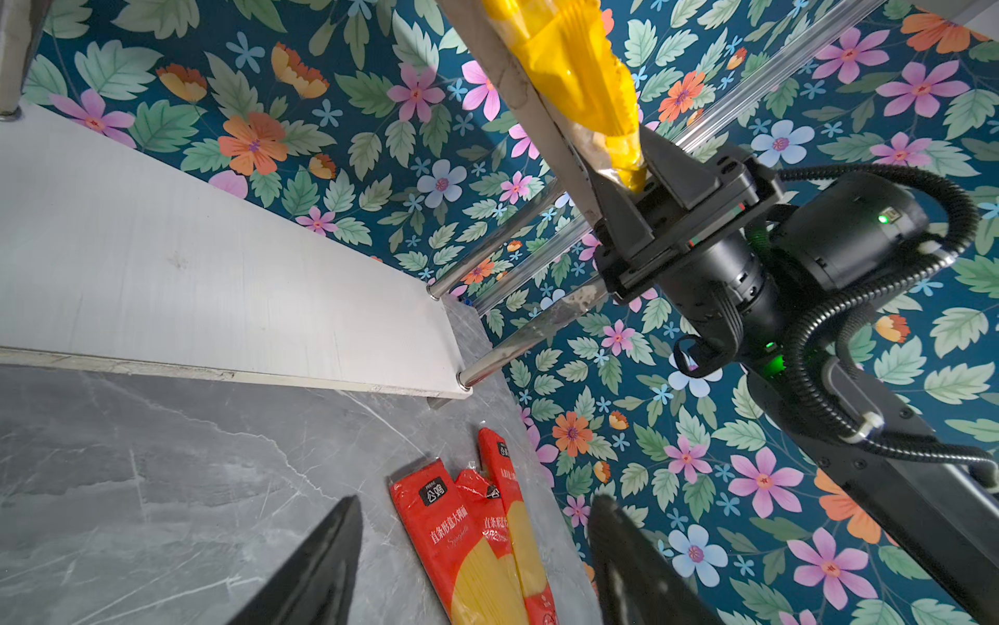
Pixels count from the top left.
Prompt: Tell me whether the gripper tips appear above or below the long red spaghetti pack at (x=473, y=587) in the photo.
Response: above

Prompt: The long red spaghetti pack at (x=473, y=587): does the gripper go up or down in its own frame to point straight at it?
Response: down

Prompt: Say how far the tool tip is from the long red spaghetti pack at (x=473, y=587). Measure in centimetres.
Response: 36.7 centimetres

